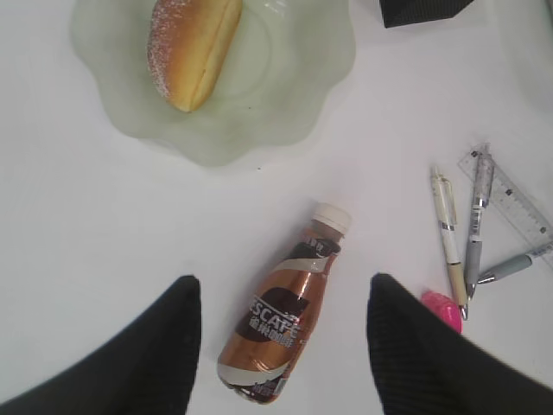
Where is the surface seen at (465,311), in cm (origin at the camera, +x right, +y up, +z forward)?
(17.6, -11.1, 40.1)

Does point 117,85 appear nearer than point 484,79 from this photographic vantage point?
Yes

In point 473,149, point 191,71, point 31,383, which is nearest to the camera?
point 191,71

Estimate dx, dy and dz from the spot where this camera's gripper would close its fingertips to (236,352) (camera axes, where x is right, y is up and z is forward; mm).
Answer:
(-35, -93, 213)

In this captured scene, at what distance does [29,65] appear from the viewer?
0.362 meters

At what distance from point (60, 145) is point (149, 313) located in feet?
1.045

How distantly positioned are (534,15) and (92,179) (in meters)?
0.449

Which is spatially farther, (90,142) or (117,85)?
(90,142)

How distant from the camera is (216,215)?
37.8cm

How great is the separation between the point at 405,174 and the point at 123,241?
10.37 inches

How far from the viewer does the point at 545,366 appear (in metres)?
0.417

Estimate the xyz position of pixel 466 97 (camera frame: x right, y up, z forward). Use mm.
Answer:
(182, 93, 413)

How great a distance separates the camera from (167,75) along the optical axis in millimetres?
329

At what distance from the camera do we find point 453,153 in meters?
0.409

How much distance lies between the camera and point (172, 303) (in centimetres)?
9.9

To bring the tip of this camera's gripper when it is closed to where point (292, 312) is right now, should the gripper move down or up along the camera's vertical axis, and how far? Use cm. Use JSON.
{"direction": "down", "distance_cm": 6.1}

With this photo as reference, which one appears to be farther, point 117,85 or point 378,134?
point 378,134

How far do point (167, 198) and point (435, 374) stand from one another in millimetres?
325

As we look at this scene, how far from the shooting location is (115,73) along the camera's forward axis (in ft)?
1.086

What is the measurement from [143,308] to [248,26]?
0.265m

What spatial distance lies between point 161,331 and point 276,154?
307 mm

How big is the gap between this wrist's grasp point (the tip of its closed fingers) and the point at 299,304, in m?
0.222

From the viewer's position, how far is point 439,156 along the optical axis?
40.7cm

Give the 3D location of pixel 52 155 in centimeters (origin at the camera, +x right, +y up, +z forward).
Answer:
(-19.0, 3.2, 36.2)

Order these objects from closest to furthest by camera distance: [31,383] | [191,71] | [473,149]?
[191,71], [31,383], [473,149]

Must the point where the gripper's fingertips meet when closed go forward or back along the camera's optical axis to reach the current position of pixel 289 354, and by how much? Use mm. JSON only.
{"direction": "forward", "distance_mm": 212}

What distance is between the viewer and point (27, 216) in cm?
35.8
